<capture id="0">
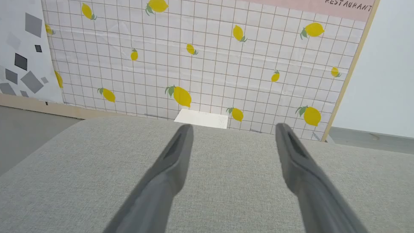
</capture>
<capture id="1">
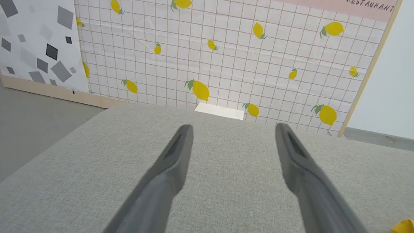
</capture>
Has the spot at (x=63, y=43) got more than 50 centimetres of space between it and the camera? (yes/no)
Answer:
Yes.
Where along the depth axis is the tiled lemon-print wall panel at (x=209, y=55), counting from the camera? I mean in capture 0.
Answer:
84 centimetres.
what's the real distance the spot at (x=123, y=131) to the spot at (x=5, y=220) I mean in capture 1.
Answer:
19 centimetres.
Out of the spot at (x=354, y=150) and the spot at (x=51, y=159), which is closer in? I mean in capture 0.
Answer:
The spot at (x=51, y=159).
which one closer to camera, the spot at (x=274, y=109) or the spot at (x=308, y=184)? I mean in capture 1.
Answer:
The spot at (x=308, y=184).
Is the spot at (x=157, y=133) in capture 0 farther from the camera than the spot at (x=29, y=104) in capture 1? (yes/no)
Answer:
No.
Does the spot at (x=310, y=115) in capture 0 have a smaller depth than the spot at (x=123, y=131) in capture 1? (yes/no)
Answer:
No.
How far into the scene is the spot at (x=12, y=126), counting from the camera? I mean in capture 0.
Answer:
100 centimetres.
